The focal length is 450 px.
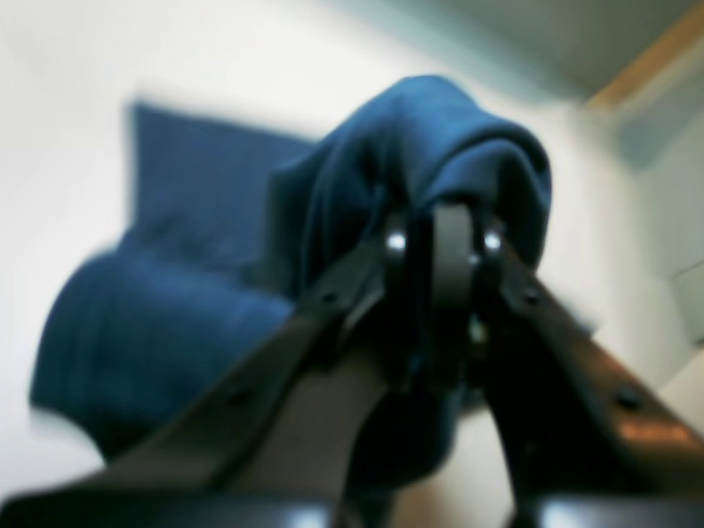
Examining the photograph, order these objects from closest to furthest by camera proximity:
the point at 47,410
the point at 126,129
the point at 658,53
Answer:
the point at 47,410
the point at 126,129
the point at 658,53

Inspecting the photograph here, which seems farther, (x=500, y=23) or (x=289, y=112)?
(x=500, y=23)

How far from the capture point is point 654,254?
0.567 metres

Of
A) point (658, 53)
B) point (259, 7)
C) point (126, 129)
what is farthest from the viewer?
point (658, 53)

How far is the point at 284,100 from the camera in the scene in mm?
436

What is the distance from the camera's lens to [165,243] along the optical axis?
12.61 inches

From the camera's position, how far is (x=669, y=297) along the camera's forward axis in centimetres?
53.5

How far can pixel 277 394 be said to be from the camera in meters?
0.066

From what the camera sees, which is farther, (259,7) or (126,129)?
(259,7)

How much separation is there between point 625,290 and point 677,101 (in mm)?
327

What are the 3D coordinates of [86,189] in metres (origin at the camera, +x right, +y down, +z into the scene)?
(-0.175, -0.050, 0.335)

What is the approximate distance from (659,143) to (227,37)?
23.87 inches

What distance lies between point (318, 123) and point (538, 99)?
373mm

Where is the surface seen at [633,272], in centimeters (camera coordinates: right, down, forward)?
(36.2, 1.1, 52.8)

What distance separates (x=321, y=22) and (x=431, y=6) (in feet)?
0.591

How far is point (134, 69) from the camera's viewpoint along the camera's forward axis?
39.2 centimetres

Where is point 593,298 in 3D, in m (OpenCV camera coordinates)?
(0.276, 0.040, 0.477)

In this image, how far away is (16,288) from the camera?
0.295 m

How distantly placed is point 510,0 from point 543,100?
145 mm

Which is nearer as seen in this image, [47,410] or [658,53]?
[47,410]

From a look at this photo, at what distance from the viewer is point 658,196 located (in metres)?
0.598

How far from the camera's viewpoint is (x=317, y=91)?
0.458 meters

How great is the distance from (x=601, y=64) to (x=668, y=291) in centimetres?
35.4
